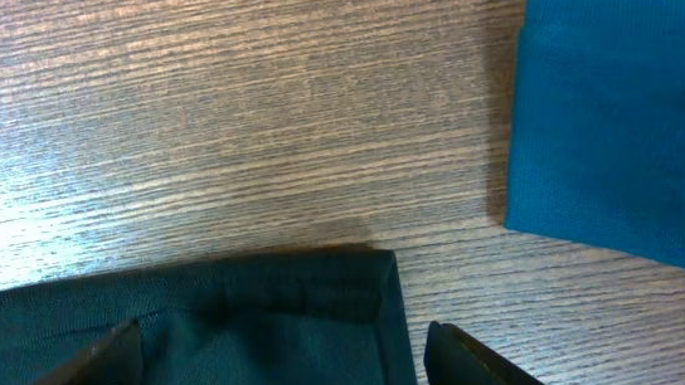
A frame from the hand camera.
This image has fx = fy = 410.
[INFO] the cloth at (605, 159) left-right relation to gripper: right
[INFO] gripper advance to level with the cloth at (605, 159): 4.1 cm
